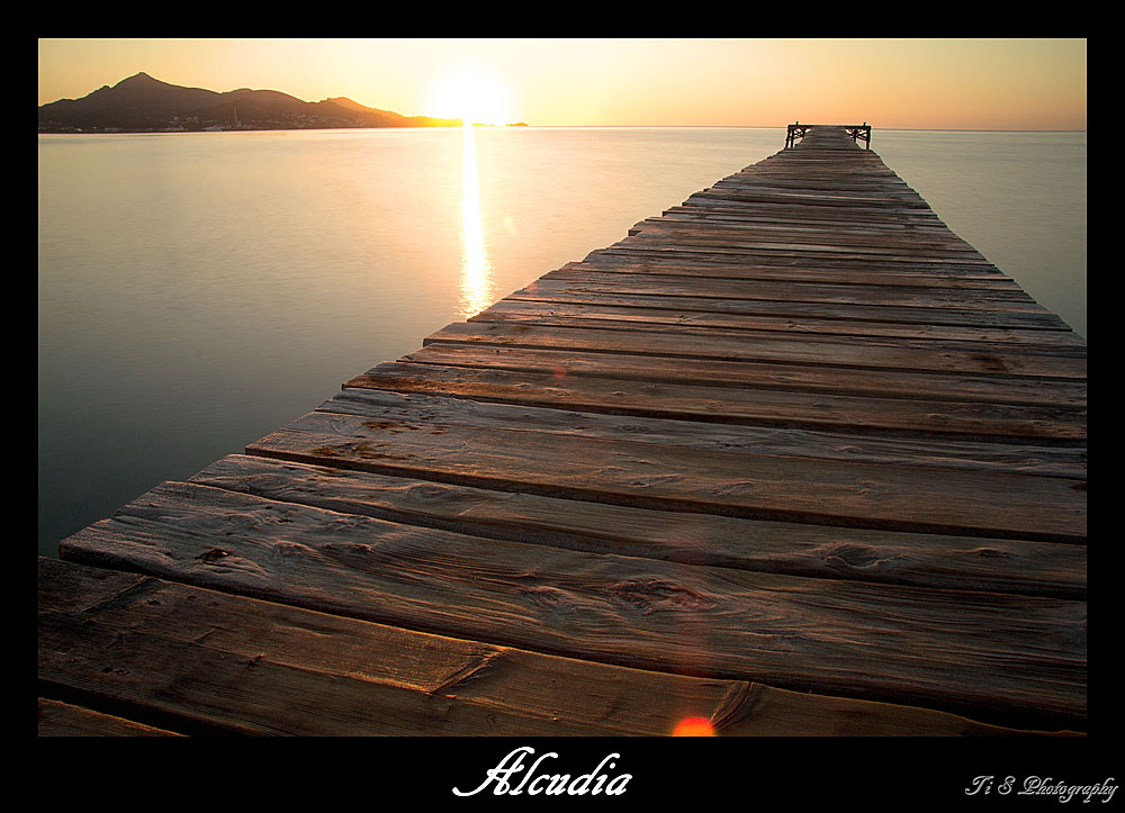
Find the distance between the weathered wood plank at (615,602) and the camera.
around 41.1in

